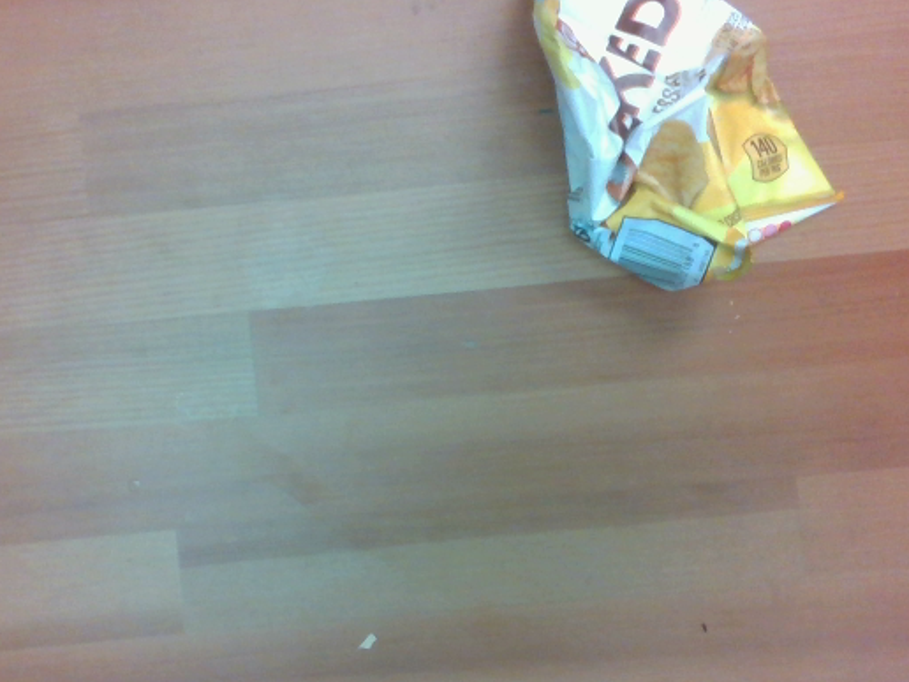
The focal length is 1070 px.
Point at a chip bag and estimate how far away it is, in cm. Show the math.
Position in the image: (693, 166)
Opposite edges: (564, 141), (781, 102)
Apparent size = sqrt((781 - 564)^2 + (141 - 102)^2) = 220 px
True size: about 8.9 cm
Depth = focal length * true size / apparent size = 1070 * 8.9 / 220 = 43.3 cm
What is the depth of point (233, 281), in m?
0.47
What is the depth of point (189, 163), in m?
0.47
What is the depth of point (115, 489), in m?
0.47
